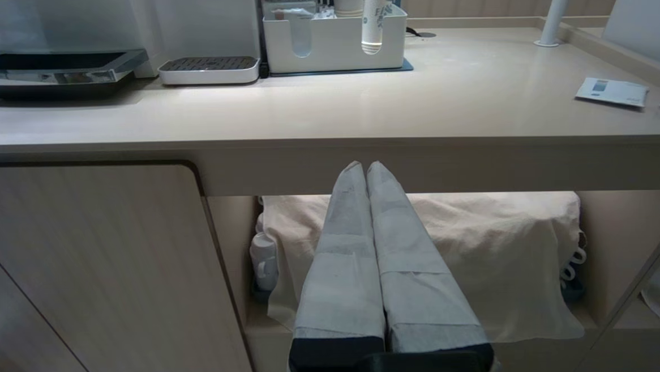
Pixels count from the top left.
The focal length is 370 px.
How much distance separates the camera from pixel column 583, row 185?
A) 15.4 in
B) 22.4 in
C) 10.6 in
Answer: B) 22.4 in
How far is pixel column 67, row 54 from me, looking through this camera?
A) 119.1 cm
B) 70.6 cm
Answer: B) 70.6 cm
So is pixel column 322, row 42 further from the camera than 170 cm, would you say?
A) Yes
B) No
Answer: B) No
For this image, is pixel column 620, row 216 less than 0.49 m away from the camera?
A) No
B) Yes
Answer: A) No
